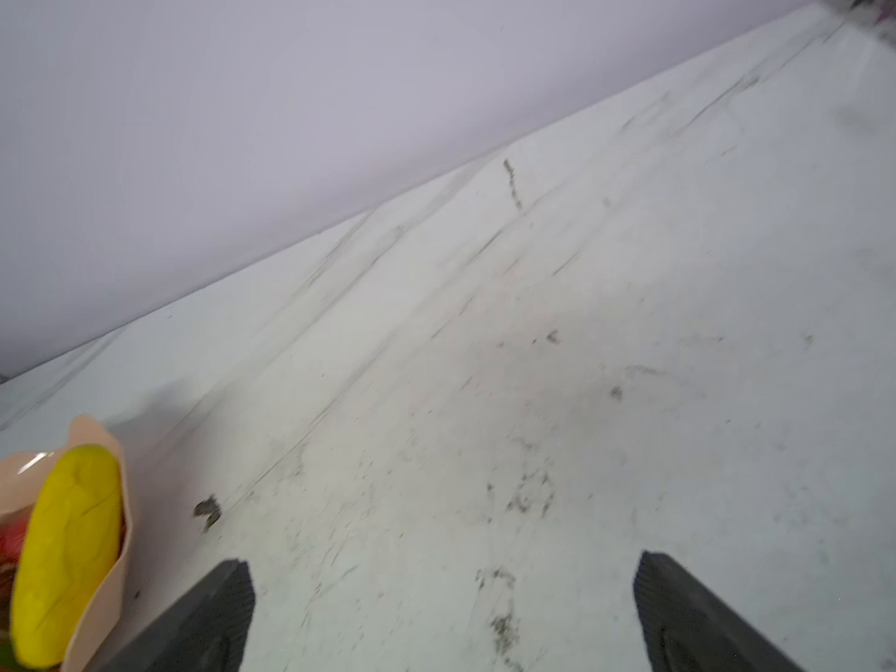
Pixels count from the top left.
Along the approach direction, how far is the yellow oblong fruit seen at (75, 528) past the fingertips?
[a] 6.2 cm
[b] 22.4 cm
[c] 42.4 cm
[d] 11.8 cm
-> [d]
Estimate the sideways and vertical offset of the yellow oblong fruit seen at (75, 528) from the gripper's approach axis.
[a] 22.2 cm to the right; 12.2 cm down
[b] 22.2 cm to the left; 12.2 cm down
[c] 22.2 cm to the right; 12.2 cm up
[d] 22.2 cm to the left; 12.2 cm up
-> [b]
